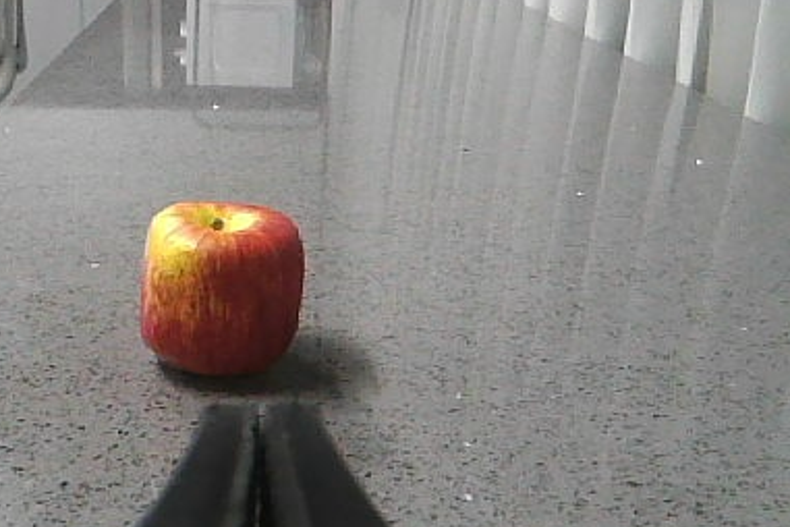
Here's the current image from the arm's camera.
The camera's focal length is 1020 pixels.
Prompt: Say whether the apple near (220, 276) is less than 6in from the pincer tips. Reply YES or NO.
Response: NO

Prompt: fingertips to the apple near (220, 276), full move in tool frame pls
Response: 0.6in to the left; 3.6in down; 10.2in forward

